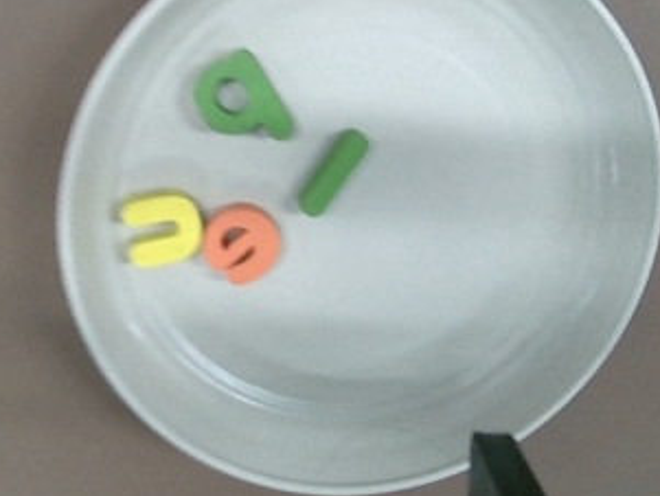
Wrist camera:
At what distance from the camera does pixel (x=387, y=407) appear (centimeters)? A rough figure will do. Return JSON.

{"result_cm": 32}

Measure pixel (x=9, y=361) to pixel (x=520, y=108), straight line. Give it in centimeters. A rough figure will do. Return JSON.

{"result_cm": 20}

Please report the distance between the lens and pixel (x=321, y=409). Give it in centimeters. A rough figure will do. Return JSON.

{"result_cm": 32}

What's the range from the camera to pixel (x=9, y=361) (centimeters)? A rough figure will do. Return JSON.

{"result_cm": 30}

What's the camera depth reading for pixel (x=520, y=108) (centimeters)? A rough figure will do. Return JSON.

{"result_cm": 29}

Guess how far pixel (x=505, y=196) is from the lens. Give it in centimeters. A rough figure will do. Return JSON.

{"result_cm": 30}

